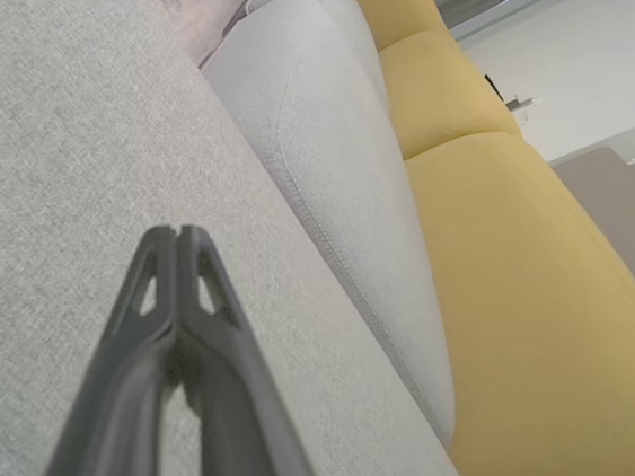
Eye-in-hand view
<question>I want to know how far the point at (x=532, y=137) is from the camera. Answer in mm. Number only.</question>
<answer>2178</answer>
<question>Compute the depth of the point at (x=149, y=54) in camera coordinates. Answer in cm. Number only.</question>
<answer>29.8</answer>
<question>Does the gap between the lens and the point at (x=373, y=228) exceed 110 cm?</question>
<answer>no</answer>
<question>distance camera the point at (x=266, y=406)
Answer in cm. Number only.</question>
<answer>6.8</answer>
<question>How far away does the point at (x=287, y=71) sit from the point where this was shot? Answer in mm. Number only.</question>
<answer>847</answer>
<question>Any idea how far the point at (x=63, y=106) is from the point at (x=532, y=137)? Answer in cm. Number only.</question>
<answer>217.5</answer>
